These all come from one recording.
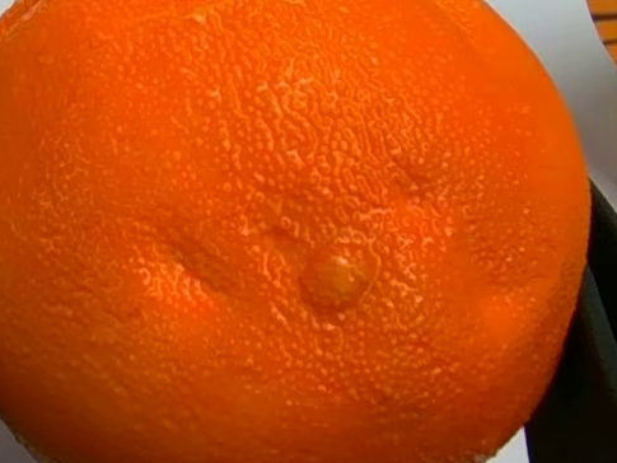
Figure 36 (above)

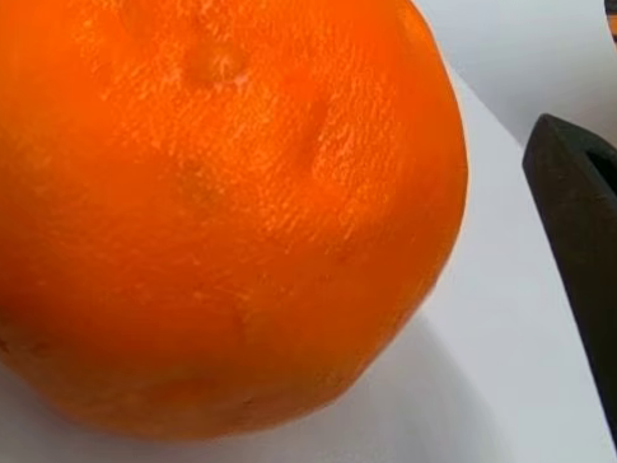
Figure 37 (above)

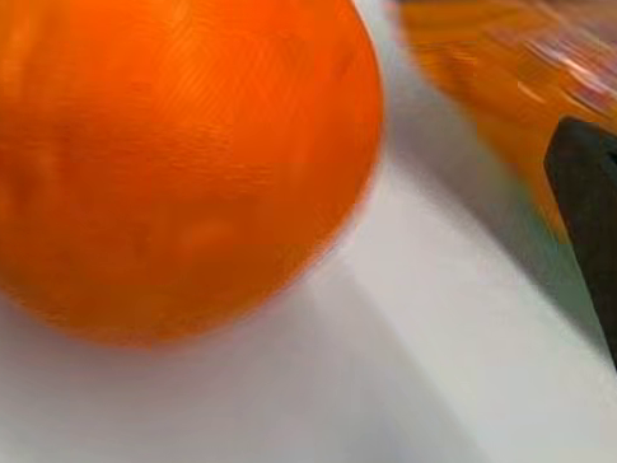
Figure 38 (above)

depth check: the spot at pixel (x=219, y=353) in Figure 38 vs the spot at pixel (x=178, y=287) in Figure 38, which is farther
The spot at pixel (x=219, y=353) in Figure 38
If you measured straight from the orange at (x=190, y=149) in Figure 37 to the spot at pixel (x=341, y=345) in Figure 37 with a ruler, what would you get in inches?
1.2 inches
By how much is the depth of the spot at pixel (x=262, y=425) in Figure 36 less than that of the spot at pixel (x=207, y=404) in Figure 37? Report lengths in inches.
1.1 inches
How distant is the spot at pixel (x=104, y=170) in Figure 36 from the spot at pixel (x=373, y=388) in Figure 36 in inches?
1.2 inches
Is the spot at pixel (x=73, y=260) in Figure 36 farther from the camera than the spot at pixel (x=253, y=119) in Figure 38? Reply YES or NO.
NO
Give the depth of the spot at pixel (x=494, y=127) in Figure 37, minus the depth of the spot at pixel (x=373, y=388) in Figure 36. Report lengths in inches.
6.2 inches
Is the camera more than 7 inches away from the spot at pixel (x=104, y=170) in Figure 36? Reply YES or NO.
NO
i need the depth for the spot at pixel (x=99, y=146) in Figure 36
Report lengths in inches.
3.0 inches
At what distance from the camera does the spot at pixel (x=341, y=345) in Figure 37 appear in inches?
4.1 inches
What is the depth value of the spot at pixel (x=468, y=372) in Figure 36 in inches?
3.3 inches
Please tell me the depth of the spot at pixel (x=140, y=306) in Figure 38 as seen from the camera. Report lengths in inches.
5.0 inches
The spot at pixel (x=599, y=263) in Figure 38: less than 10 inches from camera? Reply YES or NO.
YES
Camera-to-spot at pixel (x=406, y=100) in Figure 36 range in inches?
3.2 inches
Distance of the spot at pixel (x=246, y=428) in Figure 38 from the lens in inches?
7.0 inches
